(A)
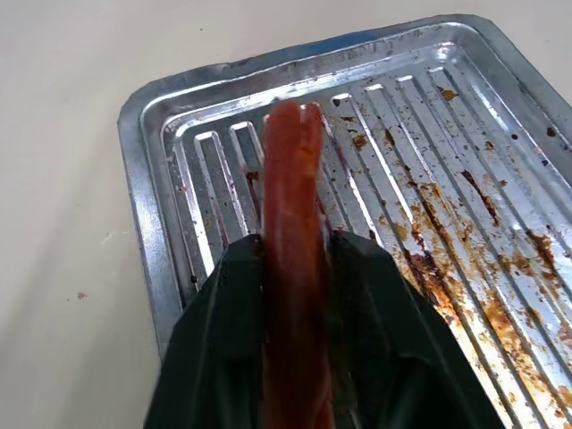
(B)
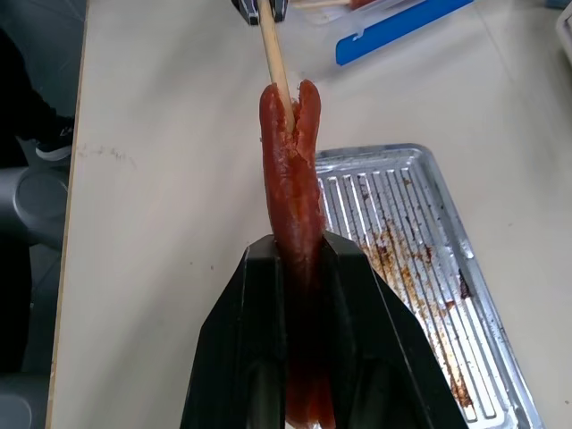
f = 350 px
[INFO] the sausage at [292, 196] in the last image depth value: 8.8 cm
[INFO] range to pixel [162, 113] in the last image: 30.0 cm
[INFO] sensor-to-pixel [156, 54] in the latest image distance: 32.4 cm
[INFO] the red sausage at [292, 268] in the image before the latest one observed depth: 8.6 cm
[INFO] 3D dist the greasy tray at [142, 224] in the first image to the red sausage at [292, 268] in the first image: 4.6 cm
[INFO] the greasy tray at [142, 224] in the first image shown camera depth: 10.1 cm
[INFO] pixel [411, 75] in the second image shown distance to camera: 32.1 cm
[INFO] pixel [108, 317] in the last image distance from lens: 24.0 cm
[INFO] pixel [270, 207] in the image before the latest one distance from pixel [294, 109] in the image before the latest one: 3.0 cm
